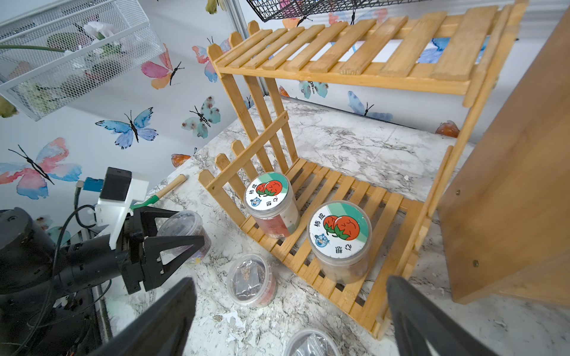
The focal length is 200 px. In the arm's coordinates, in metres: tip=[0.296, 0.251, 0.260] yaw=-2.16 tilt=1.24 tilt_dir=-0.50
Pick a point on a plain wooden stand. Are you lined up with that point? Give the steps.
Plain wooden stand: at (460, 77)
Spot straight below the gripper: (329, 345)
Gap right in the image ≈ 0.113 m
Gap up in the image ≈ 0.094 m
Image right, in the arm's axes = (cos(yaw), sin(yaw)) = (cos(-2.16), sin(-2.16)) = (-0.556, -0.831)
Image up, in the arm's axes = (-sin(yaw), cos(yaw)) = (0.831, -0.556)
Move = gap right × image right + gap up × image up = 0.113 × (-0.556, -0.831) + 0.094 × (0.831, -0.556) = (0.015, -0.146) m
New position = tip + move = (0.296, 0.251) + (0.015, -0.146) = (0.311, 0.105) m
Length of the move = √(0.015² + (-0.146)²) = 0.147 m
Lined up (within 0.02 m)? 0.147 ≥ 0.02, so no
